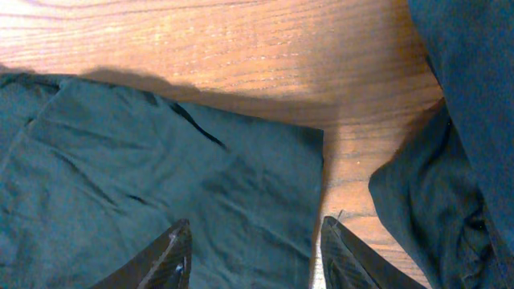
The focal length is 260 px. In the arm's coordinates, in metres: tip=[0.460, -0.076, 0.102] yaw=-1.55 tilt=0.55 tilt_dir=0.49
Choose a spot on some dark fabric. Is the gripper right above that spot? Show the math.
Dark fabric: pixel (125, 160)
Going straight down, the gripper lands at: (292, 198)
Gap right in the picture ~ -0.148 m
Gap up in the picture ~ 0.027 m
Picture right, in the arm's axes = (cos(yaw), sin(yaw)) = (cos(-1.55), sin(-1.55)) = (0.021, -1.000)
Picture up, in the arm's axes = (-sin(yaw), cos(yaw)) = (1.000, 0.021)
Move = gap right * picture right + gap up * picture up = -0.148 * (0.021, -1.000) + 0.027 * (1.000, 0.021) = (0.024, 0.149) m
Goal = tip + move = (0.460, -0.076) + (0.024, 0.149) = (0.484, 0.073) m
Length of the move = sqrt(0.024**2 + 0.149**2) = 0.151 m
Lined up (within 0.02 m)? 0.151 >= 0.02, so no
